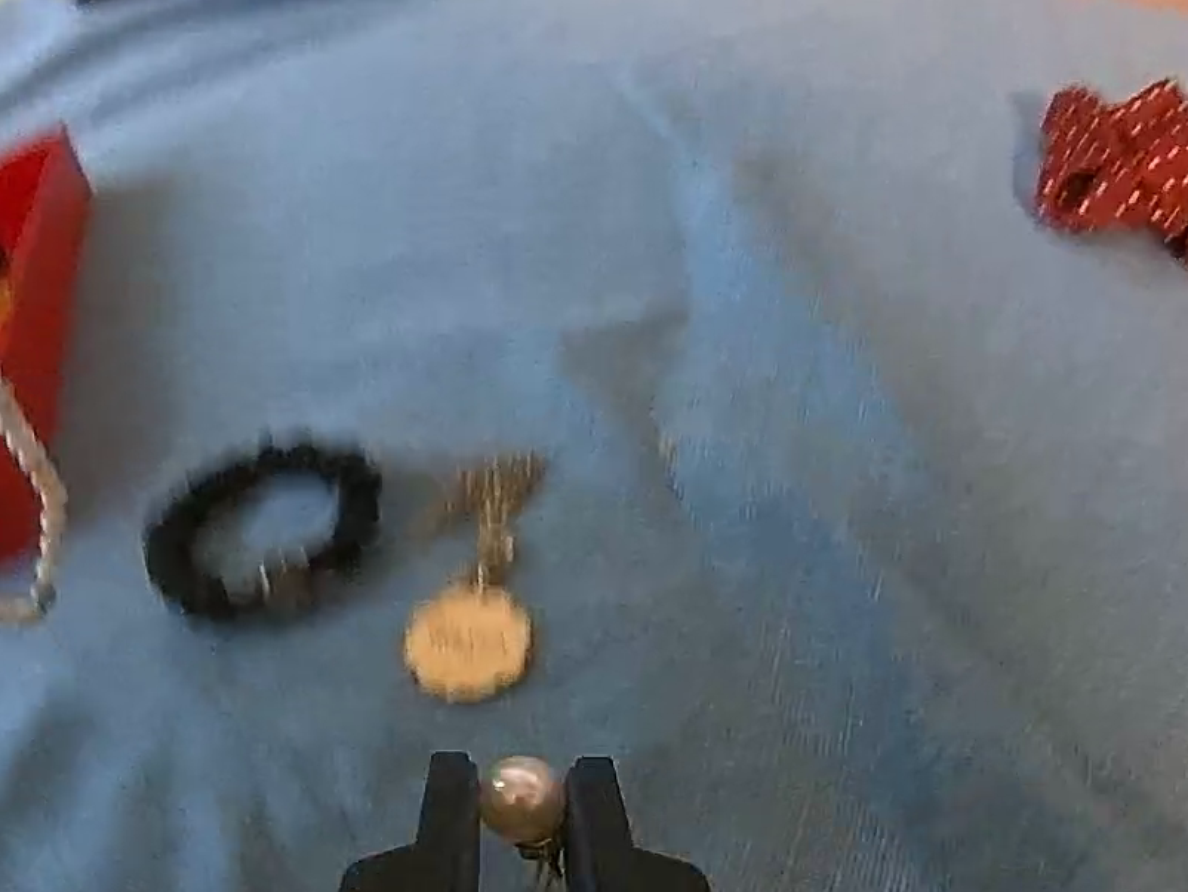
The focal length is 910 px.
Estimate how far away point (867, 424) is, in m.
0.19
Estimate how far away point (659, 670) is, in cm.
16.5
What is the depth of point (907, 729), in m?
0.14
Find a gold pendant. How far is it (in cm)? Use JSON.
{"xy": [470, 636], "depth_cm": 17.8}
